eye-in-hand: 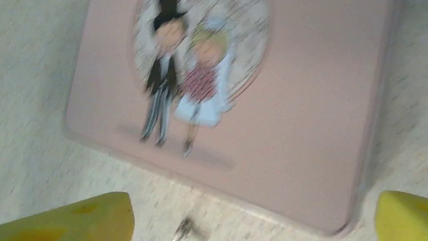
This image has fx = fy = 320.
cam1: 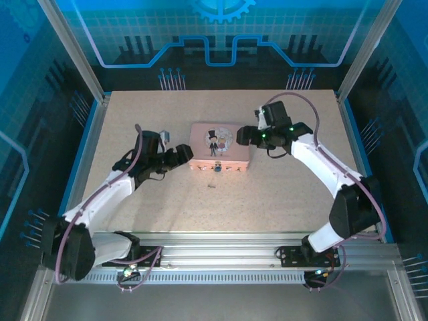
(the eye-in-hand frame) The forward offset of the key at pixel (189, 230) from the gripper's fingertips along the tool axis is 15 cm.
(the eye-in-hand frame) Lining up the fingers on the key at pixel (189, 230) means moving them 6 cm to the left and 19 cm down.
